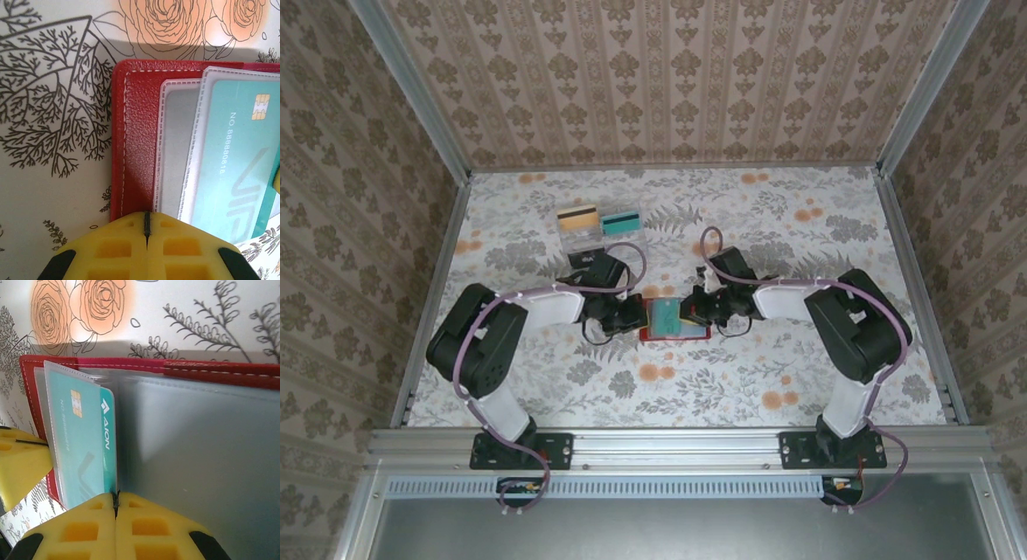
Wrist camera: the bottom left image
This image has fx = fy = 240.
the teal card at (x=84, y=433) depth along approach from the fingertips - 0.021 m.
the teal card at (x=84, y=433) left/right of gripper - Left.
